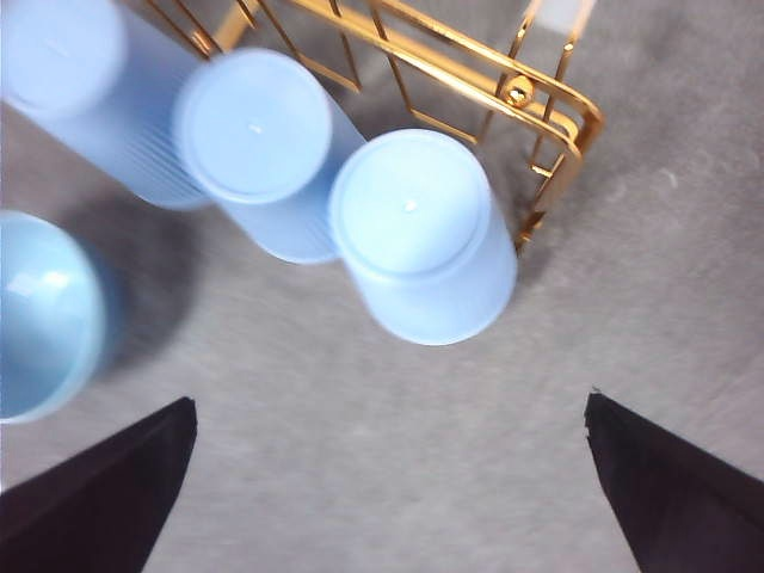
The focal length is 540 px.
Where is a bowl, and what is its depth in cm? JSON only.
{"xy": [42, 316], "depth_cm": 35.6}
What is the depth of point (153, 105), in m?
0.224
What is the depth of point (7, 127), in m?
0.381
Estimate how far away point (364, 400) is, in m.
0.332
